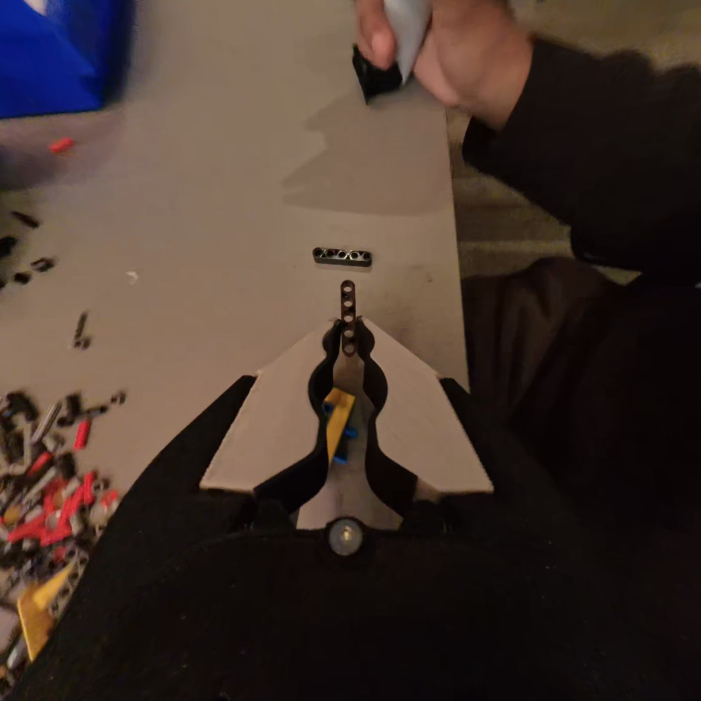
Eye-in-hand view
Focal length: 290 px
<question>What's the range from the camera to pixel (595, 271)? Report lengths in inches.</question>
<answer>11.3 inches</answer>
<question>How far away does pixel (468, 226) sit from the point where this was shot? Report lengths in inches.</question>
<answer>39.7 inches</answer>
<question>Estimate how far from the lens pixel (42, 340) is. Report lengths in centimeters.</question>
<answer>19.2 centimeters</answer>
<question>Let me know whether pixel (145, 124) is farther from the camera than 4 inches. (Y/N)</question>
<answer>Y</answer>
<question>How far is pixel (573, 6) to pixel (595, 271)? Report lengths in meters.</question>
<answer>1.699 meters</answer>
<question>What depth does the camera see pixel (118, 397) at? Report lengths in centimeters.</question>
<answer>18.0 centimeters</answer>
